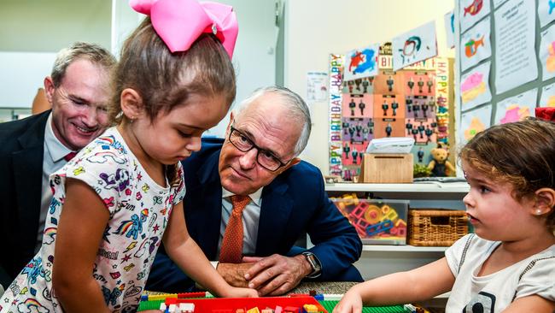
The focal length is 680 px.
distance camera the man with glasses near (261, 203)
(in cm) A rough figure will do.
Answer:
Estimated at 172 centimeters.
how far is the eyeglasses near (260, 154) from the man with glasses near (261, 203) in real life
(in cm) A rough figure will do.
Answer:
Roughly 15 centimeters.
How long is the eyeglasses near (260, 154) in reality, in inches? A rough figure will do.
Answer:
Probably 6 inches.
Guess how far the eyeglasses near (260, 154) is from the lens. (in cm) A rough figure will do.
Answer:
Approximately 164 centimeters.
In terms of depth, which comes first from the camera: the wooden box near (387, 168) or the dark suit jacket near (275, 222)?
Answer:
The dark suit jacket, by the look of it.
